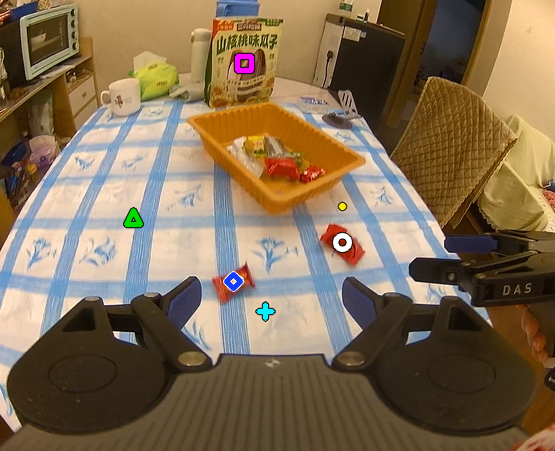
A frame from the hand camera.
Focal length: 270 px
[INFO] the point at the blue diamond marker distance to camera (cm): 31.0
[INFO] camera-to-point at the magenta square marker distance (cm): 59.6
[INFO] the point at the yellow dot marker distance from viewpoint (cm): 45.8
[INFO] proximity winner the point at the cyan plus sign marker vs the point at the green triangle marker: point at the cyan plus sign marker
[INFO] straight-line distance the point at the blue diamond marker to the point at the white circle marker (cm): 16.1
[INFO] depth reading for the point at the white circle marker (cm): 37.4
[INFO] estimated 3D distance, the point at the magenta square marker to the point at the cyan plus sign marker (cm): 59.1
